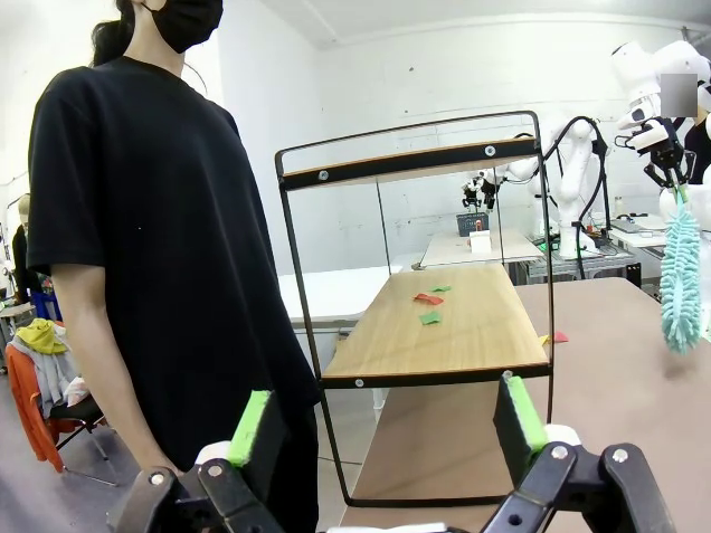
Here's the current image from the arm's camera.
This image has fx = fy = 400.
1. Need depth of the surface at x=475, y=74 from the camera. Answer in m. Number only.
3.05
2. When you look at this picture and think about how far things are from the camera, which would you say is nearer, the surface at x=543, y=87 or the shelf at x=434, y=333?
shelf at x=434, y=333
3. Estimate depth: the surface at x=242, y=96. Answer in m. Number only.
2.01
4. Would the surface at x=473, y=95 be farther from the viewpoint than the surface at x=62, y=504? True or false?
true
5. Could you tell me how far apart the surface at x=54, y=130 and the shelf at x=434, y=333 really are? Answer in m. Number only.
0.46
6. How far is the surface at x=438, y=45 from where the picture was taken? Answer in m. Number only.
3.06
